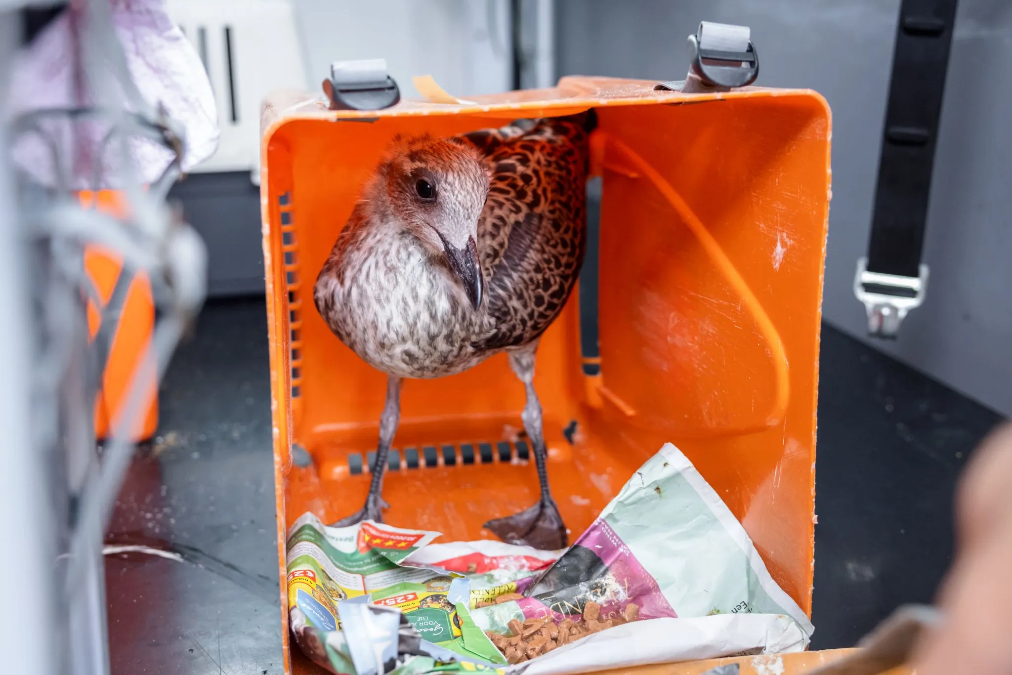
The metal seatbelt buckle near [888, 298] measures 0.064 meters across.
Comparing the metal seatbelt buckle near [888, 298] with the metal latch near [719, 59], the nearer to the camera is the metal latch.
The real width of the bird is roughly 0.187 meters.
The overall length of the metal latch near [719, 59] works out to 0.069 meters.
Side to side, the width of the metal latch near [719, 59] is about 0.047 meters.
